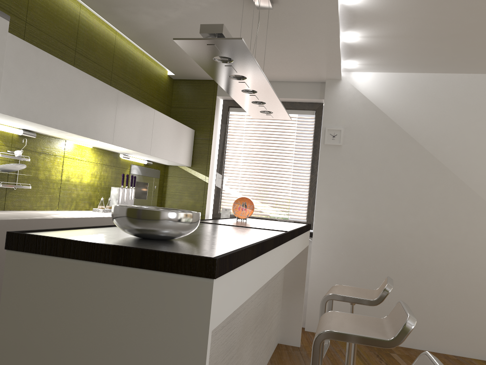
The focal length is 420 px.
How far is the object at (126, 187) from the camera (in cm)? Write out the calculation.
Opposite edges: (127, 174), (125, 201)
Actual size ≈ 24.9 cm
Apparent size = √((127 - 125)² + (201 - 174)²) = 27 px
Depth = focal length · actual size / apparent size = 420 · 24.9 / 27 = 387.3 cm
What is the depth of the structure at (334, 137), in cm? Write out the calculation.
Opposite edges: (325, 136), (342, 136)
Actual size ≈ 18.7 cm
Apparent size = 342 - 325 = 17 px
Depth = focal length · actual size / apparent size = 420 · 18.7 / 17 = 462.0 cm
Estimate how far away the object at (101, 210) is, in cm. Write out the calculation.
Opposite edges: (92, 210), (111, 211)
Actual size ≈ 16.0 cm
Apparent size = √((111 - 92)² + (211 - 210)²) = 19 px
Depth = focal length · actual size / apparent size = 420 · 16.0 / 19 = 353.7 cm
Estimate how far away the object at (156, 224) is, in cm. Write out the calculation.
Opposite edges: (112, 218), (198, 225)
Actual size ≈ 31.1 cm
Apparent size = √((198 - 112)² + (225 - 218)²) = 86 px
Depth = focal length · actual size / apparent size = 420 · 31.1 / 86 = 151.9 cm
